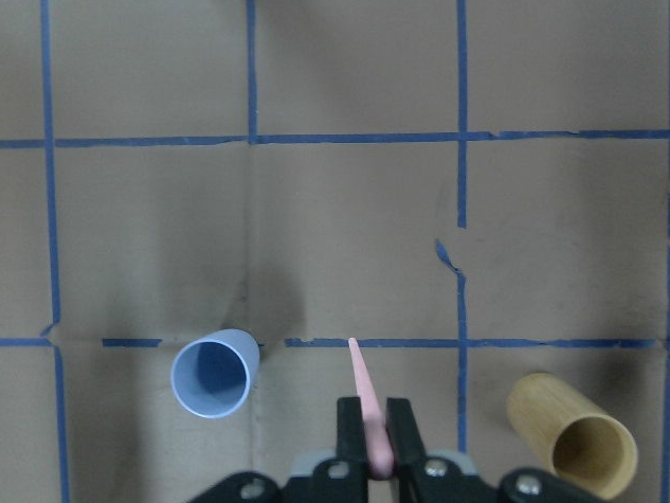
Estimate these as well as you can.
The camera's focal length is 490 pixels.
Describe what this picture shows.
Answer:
A black gripper holds a pink tapered object above a grey-brown surface marked with blue tape lines, with a light blue cup and a tan cup-like container lying nearby.
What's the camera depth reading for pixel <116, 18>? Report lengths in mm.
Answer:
I'd estimate 574 mm.
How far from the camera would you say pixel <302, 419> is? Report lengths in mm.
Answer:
591 mm or so.
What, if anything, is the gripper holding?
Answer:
It is holding a pink, tapered, stick-like object.
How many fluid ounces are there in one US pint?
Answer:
16 fluid ounces
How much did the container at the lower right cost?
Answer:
Can't tell from the photo.
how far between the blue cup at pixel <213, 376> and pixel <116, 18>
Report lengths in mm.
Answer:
Approximately 433 mm.
